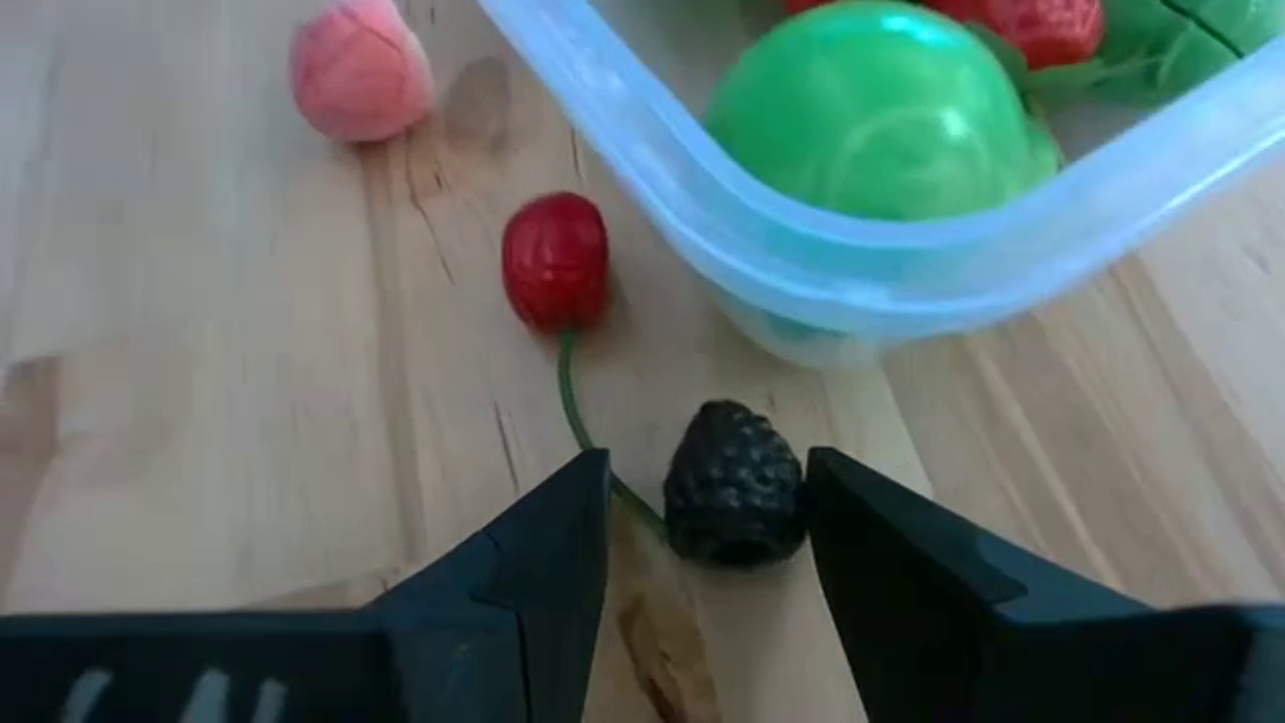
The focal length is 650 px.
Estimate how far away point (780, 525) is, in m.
0.102
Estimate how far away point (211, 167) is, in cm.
15.4
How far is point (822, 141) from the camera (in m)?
0.083
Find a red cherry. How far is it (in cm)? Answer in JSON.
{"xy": [557, 262], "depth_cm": 11.6}
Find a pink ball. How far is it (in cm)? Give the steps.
Location: (362, 73)
Endpoints: (290, 71), (430, 71)
Span in pixels = 430 - 290 = 140 px
Physical span ≈ 2.8 cm
Depth = focal length × physical span / span in pixels = 650 × 2.8 / 140 = 13.0 cm
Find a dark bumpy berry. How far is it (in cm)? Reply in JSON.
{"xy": [733, 483], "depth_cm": 10.2}
